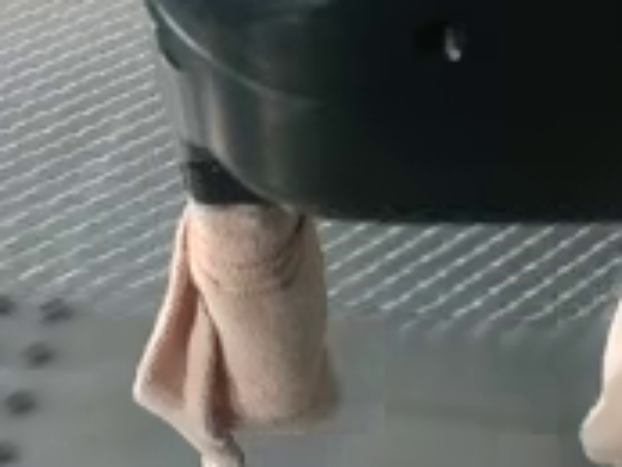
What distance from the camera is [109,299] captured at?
60.2 cm

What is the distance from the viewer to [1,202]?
0.66 m

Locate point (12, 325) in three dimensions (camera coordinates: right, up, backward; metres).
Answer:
(-0.156, -0.049, -0.588)

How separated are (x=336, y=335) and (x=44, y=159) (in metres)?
0.22

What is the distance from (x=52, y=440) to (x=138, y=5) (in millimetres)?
360

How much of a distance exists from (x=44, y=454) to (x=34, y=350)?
64mm

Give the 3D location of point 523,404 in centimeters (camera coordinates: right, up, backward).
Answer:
(10.9, -8.7, -55.0)

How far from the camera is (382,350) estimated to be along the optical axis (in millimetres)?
574

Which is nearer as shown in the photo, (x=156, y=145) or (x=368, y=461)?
(x=368, y=461)

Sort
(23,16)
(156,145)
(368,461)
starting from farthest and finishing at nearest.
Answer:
(23,16) → (156,145) → (368,461)

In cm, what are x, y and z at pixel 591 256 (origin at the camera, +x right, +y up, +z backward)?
(16.1, -1.3, -62.0)

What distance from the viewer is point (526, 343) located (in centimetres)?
57.7

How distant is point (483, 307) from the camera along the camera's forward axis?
0.59m

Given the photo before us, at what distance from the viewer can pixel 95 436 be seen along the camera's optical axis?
539 mm

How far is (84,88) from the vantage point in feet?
2.38

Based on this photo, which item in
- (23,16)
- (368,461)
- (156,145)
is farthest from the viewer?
(23,16)

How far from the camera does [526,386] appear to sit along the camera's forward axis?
21.92 inches

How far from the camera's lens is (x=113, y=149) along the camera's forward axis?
2.251 ft

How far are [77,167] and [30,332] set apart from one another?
0.422ft

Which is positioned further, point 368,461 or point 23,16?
point 23,16

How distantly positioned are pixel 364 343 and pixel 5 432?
0.18 metres

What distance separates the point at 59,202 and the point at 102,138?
59mm
